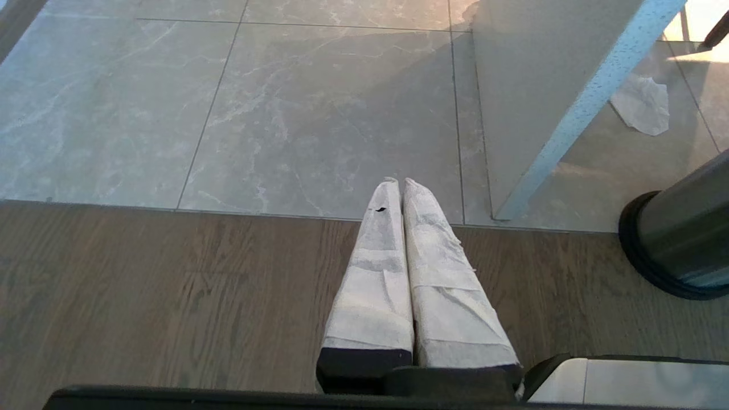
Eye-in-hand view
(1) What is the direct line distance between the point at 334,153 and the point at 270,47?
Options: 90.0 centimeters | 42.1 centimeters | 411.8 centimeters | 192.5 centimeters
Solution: 42.1 centimeters
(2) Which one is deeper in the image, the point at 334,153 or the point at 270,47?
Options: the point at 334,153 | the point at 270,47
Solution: the point at 270,47
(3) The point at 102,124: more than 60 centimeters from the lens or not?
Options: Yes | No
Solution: Yes
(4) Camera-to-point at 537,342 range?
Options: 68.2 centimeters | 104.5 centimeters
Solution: 68.2 centimeters
